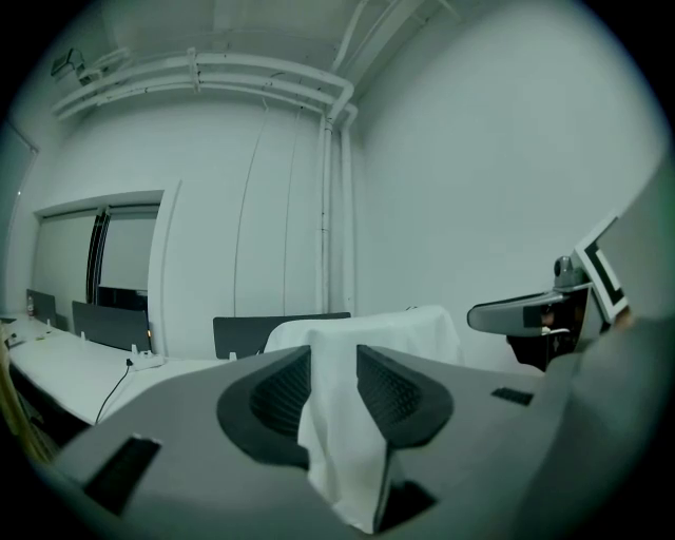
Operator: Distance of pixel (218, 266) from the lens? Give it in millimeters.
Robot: Approx. 816 millimeters
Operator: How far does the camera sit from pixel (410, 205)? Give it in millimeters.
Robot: Approx. 951 millimeters
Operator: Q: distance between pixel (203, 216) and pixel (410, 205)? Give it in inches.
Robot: Approx. 52.2 inches
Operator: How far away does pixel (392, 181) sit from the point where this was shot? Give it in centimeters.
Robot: Approx. 108.9 centimeters
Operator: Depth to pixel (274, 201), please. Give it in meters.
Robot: Approx. 0.997 meters
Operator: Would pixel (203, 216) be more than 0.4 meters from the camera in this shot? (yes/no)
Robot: Yes
